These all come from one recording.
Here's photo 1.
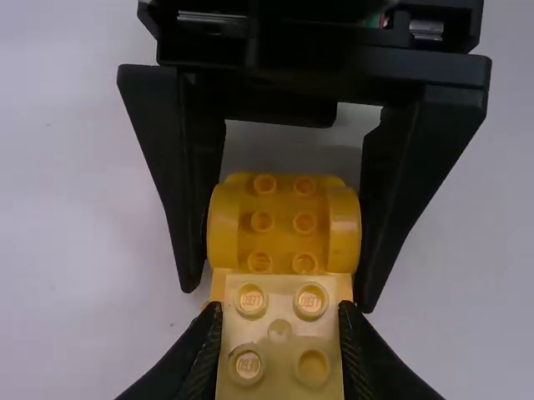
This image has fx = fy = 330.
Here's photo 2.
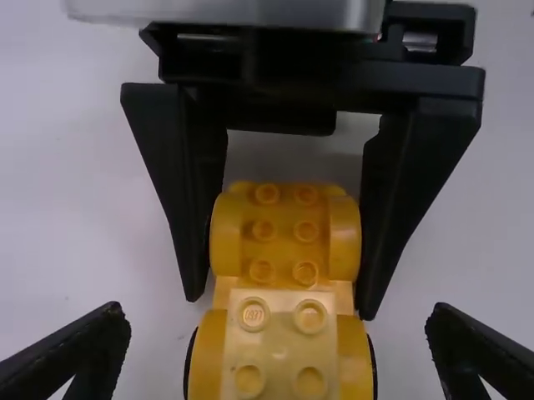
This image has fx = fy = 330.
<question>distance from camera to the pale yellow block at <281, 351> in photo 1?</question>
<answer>0.085 m</answer>
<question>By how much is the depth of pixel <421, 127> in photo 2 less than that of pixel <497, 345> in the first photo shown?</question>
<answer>0.037 m</answer>
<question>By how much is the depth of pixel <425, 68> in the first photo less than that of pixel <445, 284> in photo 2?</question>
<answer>0.053 m</answer>
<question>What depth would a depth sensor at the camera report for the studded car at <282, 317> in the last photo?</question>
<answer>0.096 m</answer>
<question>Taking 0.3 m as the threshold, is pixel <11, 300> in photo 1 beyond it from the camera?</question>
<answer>no</answer>
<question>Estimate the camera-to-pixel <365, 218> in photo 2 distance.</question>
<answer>0.121 m</answer>
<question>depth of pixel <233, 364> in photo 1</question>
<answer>0.082 m</answer>
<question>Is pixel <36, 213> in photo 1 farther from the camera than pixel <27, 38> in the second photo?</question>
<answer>no</answer>
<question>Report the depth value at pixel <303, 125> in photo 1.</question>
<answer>0.146 m</answer>
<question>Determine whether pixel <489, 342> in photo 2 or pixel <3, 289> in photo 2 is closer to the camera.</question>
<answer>pixel <489, 342> in photo 2</answer>
